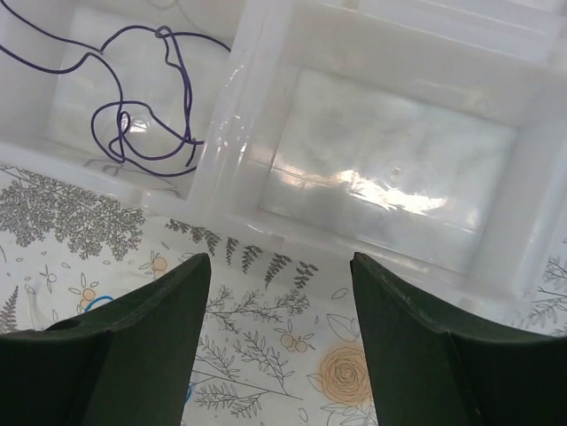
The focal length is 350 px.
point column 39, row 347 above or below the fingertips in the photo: Below
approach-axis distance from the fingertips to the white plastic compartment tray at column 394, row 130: 4.2 inches
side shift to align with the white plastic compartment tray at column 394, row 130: Right 2.9 inches
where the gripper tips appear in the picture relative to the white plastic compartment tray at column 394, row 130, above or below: Below
